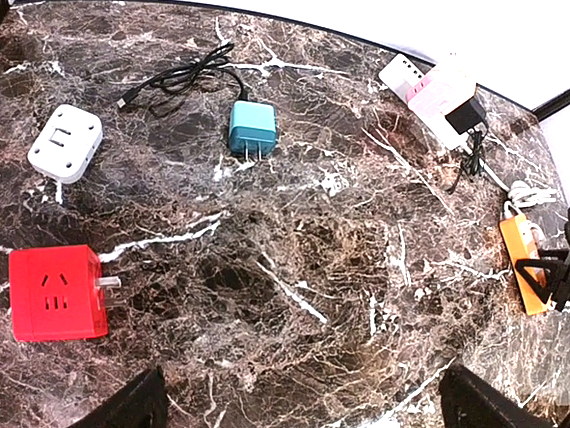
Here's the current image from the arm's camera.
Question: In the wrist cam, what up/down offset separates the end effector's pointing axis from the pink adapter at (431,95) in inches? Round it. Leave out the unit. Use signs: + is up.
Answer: +3

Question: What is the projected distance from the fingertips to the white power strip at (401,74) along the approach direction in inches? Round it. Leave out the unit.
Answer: 16

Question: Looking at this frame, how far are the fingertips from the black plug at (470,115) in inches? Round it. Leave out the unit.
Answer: 17

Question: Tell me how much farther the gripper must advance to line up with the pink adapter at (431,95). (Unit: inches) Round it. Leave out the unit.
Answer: 14

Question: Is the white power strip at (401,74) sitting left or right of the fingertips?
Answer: right

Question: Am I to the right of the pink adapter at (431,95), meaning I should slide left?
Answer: No

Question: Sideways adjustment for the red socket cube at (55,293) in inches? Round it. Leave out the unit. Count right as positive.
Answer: -6

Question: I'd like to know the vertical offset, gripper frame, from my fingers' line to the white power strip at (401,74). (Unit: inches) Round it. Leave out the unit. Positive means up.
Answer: +4

